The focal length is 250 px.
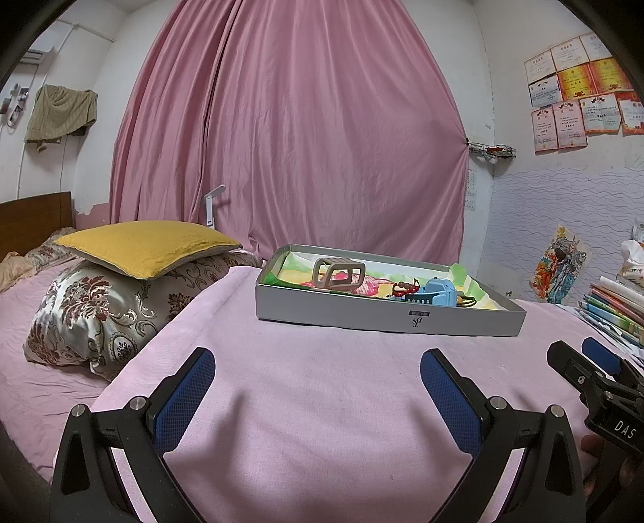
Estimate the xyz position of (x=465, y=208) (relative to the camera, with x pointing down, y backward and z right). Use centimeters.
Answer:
(-46.2, -133.4, 94.0)

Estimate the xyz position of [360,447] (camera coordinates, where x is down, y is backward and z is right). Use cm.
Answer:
(9.3, -11.4, 2.3)

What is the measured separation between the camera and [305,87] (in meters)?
1.12

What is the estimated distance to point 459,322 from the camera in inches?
9.47

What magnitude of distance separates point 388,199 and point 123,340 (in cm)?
134.8

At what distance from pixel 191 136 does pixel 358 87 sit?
3.454 ft

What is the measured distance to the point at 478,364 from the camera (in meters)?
0.20

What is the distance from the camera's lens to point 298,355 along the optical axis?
0.20 metres

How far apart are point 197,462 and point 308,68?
167.1 cm

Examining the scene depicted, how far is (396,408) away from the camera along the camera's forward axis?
14.5 cm

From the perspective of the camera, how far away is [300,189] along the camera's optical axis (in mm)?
1335

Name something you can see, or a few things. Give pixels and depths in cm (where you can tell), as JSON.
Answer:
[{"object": "yellow-brown hair tie", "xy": [467, 301]}, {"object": "light blue hair clip", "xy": [436, 295], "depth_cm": 27.1}, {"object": "red bead bracelet", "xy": [404, 288]}, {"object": "patterned pillow", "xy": [100, 314]}, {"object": "yellow pillow", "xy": [148, 245], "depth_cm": 47.0}, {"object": "shallow grey box", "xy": [386, 317], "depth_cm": 23.8}]

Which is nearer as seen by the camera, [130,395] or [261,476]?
[261,476]

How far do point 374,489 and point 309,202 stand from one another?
1.39m

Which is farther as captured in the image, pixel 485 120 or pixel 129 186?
pixel 129 186

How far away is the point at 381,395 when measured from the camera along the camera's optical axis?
6.17 inches

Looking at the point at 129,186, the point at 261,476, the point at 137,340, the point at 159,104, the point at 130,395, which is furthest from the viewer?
the point at 129,186

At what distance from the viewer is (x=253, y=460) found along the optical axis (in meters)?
0.10
